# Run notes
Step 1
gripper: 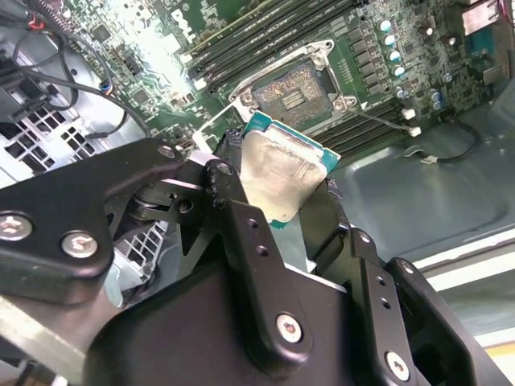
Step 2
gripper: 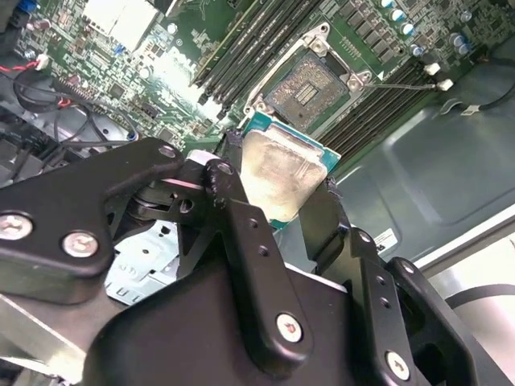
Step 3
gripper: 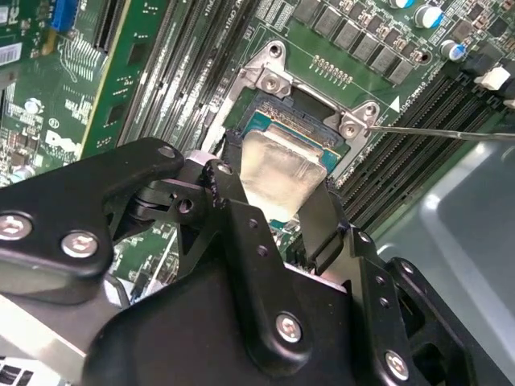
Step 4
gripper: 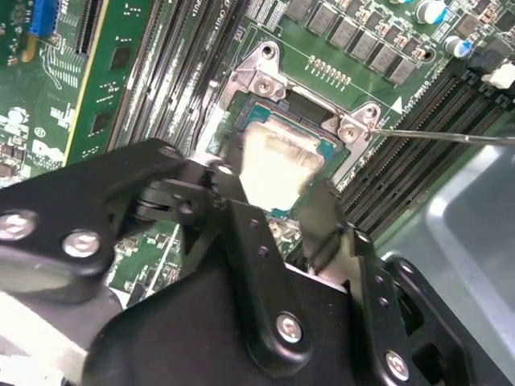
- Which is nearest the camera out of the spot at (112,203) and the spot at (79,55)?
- The spot at (112,203)
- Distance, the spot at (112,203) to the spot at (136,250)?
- 139 millimetres
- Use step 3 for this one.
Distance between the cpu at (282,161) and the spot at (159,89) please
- 69 millimetres
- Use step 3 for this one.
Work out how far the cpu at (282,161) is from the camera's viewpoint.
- 144 millimetres
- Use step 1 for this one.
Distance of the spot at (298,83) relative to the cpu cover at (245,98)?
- 50 millimetres
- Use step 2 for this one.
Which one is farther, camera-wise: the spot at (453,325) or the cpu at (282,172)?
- The cpu at (282,172)
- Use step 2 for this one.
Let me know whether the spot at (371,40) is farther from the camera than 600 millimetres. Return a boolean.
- False
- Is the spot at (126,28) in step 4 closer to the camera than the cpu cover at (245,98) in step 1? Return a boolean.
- True
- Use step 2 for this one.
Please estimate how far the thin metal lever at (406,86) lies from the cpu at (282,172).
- 197 millimetres
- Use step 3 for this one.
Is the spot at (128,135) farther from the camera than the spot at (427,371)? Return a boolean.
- True
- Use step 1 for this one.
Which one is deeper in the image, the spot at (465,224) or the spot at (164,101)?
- The spot at (164,101)
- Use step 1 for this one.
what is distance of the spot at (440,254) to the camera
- 203 millimetres
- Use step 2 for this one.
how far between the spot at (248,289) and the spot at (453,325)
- 66 millimetres
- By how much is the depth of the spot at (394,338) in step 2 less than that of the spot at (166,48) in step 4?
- 61 millimetres
